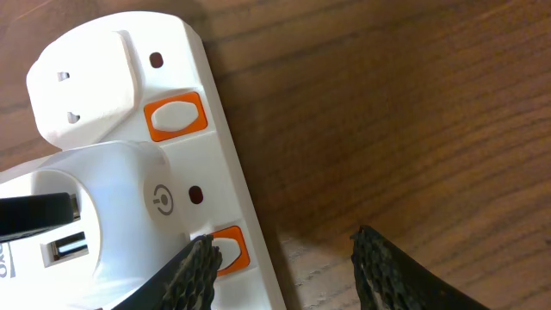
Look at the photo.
hand lined up w/ the orange switch seen at <173, 110> to within 1 inch? True or false?
false
What's the depth of the white plug seen at <81, 77> in this frame?
4 inches
Using the camera on my hand, how far up or down is the white plug seen at <81, 77> from where I point?
2 inches up
